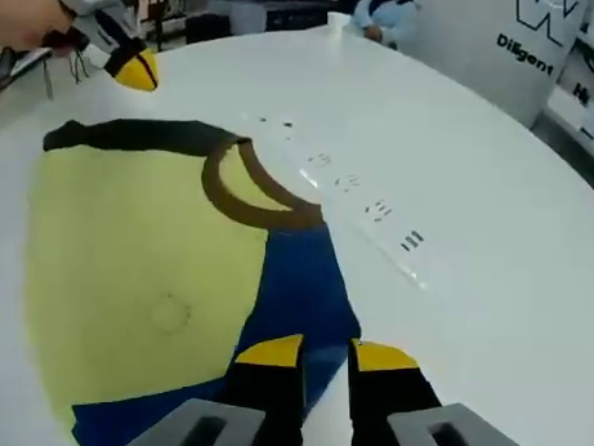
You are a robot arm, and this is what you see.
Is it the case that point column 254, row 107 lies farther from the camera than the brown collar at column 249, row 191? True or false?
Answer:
True.
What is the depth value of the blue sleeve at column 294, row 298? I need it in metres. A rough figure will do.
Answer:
0.18 m.
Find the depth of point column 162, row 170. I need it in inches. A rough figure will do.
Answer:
10 in.
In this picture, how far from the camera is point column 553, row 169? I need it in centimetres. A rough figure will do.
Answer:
37 cm.
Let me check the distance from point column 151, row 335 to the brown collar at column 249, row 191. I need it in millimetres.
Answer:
149 mm.
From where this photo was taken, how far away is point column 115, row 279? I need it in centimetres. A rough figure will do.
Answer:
17 cm.
